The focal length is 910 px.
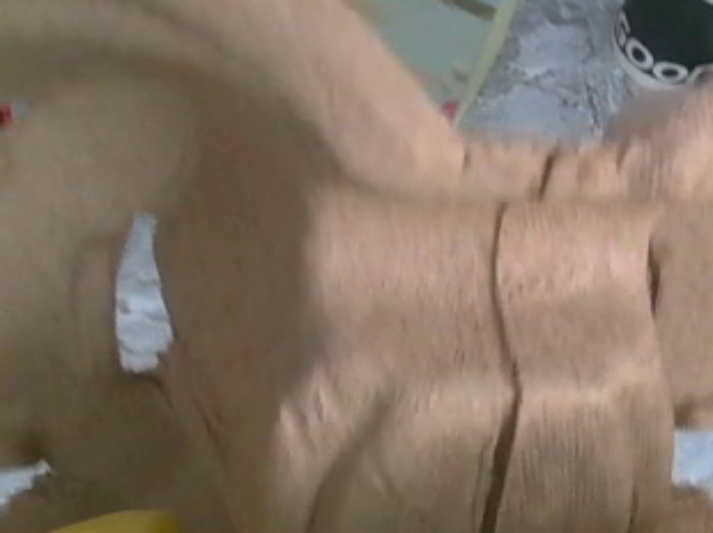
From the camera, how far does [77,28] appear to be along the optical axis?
2.56 inches

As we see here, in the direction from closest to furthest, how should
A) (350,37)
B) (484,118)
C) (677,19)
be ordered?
(350,37) → (677,19) → (484,118)

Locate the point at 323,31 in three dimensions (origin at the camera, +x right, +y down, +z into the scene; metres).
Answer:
(-0.002, -0.017, 0.064)

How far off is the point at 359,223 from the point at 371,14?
34.1 centimetres

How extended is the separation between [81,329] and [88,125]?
0.074 feet

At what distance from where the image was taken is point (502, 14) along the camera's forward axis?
0.383 meters

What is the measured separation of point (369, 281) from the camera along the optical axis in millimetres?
70

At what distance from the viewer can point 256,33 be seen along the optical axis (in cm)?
6.3

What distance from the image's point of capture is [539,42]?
0.529m

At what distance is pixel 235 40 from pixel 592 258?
32 millimetres

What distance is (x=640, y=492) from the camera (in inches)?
2.82

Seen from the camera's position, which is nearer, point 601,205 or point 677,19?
point 601,205

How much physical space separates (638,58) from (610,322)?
0.480 metres

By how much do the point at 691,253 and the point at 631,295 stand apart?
0.026 meters

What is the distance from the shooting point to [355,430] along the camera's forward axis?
67mm

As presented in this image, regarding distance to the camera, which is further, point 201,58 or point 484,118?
point 484,118

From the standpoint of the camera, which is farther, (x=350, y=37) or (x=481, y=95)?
(x=481, y=95)

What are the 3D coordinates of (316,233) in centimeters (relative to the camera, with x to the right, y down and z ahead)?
(-0.3, -0.3, 7.0)

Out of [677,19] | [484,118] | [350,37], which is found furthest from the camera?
[484,118]

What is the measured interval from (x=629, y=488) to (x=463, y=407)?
0.016 m

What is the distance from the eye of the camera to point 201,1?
0.061m

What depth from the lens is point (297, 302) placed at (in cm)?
7.1

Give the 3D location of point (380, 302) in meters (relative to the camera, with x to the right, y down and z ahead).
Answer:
(0.002, 0.003, 0.069)
